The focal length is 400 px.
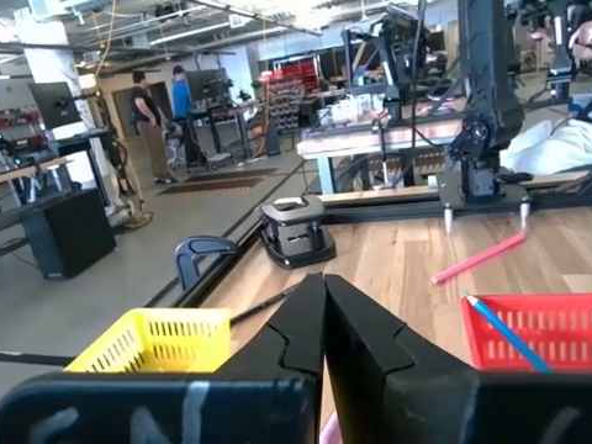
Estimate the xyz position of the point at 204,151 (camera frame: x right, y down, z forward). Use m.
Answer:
(-1.250, -0.965, 5.433)

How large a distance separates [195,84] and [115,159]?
1458 mm

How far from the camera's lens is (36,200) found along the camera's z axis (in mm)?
3415

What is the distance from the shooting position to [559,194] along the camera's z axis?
1.926 feet

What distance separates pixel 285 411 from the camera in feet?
0.11

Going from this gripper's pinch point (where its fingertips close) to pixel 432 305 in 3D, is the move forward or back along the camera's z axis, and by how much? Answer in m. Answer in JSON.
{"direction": "forward", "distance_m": 0.304}

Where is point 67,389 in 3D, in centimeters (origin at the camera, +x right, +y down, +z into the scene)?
(-1.9, 1.4, 3.3)

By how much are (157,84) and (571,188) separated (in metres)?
5.20

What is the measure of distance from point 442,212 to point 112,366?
50.8 cm

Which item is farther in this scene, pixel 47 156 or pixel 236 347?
pixel 47 156

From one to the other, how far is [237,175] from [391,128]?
3.83 meters

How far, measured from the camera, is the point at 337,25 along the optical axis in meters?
4.71

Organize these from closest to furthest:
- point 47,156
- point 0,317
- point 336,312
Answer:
point 336,312
point 0,317
point 47,156

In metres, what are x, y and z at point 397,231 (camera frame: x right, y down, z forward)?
(0.155, 0.014, 0.610)

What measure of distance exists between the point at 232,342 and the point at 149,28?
532.9 cm

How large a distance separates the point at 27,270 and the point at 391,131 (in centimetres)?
332.8

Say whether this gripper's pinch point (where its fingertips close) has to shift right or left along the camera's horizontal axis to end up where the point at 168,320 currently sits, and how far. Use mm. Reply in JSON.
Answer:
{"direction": "left", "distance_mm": 130}

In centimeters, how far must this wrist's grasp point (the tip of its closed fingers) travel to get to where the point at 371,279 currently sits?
38.9

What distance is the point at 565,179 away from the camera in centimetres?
64.3

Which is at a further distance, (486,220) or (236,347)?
(486,220)

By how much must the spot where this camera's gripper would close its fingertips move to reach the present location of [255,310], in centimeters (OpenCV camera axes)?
(-5.5, 8.2, 35.0)

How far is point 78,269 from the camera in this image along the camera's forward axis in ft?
10.16

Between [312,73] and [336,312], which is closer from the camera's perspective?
[336,312]

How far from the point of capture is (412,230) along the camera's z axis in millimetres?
606

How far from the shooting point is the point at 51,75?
14.669ft

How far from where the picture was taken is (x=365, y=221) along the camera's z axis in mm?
674

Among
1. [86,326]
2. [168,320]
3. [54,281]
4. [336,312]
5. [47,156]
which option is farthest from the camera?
[47,156]
